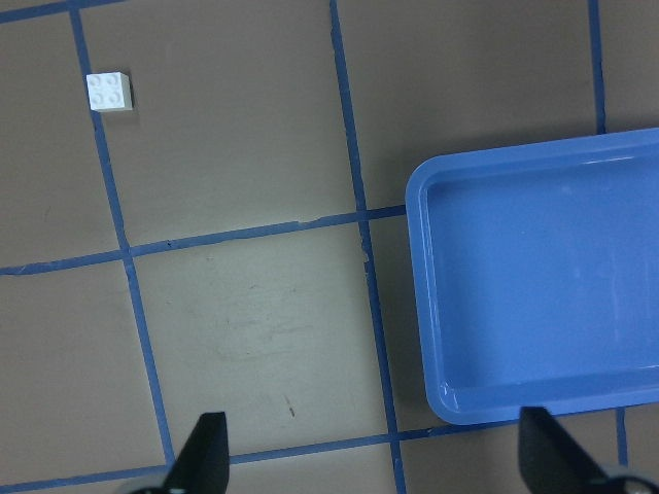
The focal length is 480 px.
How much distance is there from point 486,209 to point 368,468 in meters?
0.30

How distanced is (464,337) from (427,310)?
0.06 m

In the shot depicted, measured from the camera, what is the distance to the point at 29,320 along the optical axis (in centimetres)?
49.9

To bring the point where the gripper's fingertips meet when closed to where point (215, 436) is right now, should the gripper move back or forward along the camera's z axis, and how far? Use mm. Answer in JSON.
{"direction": "back", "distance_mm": 29}

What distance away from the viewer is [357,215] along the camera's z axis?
1.570ft

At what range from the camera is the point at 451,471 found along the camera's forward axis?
51.6 centimetres

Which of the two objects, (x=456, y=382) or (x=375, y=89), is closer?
(x=375, y=89)

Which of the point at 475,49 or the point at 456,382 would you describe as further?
the point at 456,382

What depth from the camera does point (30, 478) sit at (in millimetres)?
525

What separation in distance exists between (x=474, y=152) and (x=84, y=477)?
1.749ft

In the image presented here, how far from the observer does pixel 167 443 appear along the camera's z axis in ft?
1.70

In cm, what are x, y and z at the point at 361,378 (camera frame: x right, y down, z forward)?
(3.1, 13.6, 50.3)

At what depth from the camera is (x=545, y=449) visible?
4.98 inches

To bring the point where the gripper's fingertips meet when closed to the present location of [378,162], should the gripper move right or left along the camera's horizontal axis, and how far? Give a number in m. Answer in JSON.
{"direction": "right", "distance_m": 0.033}

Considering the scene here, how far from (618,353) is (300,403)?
0.33 meters

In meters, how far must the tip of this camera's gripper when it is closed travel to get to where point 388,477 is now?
0.41

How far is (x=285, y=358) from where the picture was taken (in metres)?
0.50

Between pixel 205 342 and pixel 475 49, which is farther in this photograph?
pixel 205 342

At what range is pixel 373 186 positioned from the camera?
0.47 m

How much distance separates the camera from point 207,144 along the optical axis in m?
0.47

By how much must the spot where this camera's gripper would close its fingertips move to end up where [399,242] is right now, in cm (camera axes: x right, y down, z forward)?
(5.5, -6.4, 32.2)

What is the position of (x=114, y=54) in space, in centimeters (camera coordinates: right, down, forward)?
(-20.9, -18.8, 45.9)

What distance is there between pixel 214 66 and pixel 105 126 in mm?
123

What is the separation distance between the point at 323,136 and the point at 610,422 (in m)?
0.42

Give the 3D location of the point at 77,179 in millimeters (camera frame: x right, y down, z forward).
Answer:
(-254, -69, 477)
